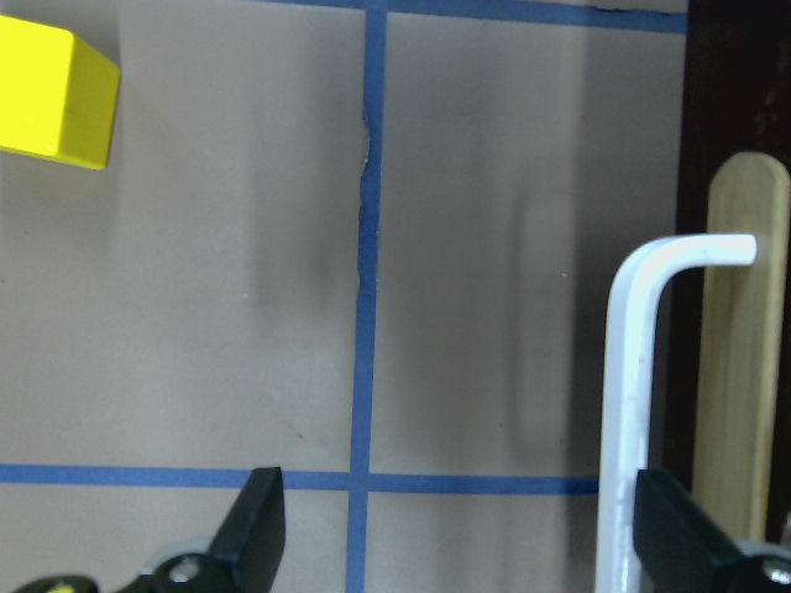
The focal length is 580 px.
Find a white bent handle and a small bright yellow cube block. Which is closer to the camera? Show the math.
White bent handle: at (644, 274), depth ≈ 14.3 cm
Small bright yellow cube block: at (58, 85), depth ≈ 22.7 cm
Depths: 14.3 < 22.7
Closer to the camera: white bent handle
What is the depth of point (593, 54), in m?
0.29
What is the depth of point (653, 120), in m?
0.30
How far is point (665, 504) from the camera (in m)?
0.12
